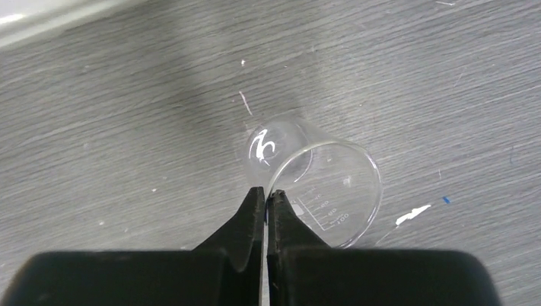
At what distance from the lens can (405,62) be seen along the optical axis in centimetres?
21.2

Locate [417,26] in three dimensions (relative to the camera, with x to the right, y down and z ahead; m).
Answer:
(0.092, -0.080, 0.206)

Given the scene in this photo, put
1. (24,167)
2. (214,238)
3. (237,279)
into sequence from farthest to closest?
(24,167) → (214,238) → (237,279)

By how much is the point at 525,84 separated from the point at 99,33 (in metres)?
0.278

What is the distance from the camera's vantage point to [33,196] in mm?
216

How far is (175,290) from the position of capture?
32 mm

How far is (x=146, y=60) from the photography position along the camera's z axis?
197 millimetres

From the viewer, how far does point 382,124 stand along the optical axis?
0.733 ft

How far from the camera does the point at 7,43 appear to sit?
0.615 ft

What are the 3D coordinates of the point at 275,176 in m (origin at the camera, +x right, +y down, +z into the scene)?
(0.003, 0.015, 0.216)

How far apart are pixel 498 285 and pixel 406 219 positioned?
114 millimetres

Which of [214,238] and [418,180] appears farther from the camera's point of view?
[418,180]

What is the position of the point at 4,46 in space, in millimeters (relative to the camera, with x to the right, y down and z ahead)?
(-152, -61, 188)

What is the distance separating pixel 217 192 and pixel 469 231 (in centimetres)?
19.9

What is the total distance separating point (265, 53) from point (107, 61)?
94 millimetres

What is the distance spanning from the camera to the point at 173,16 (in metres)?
0.191

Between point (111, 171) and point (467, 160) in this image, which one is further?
point (467, 160)

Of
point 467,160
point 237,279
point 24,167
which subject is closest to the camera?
point 237,279

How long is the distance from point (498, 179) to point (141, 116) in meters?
0.260

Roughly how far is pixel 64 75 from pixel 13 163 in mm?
68

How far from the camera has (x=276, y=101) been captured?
0.212 meters

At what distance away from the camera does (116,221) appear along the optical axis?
227 mm

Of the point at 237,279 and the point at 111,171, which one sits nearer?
the point at 237,279
